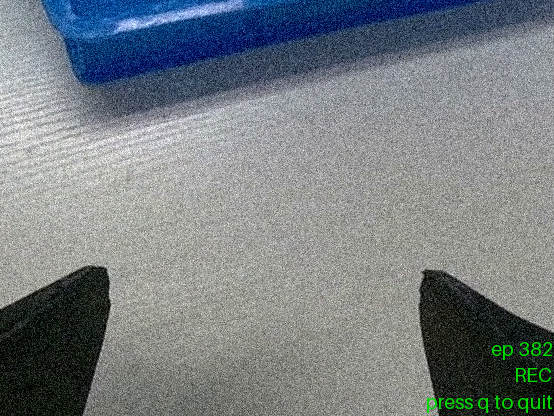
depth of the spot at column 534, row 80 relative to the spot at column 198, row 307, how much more 0.066 meters
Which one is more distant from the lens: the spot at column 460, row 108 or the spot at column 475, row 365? The spot at column 460, row 108
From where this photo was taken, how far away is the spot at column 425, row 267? 0.341 meters
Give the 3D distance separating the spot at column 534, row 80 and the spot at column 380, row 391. 0.218 meters
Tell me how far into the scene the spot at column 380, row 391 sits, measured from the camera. 0.330 meters
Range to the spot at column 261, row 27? 0.289 meters
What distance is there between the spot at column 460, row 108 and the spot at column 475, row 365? 0.274 meters
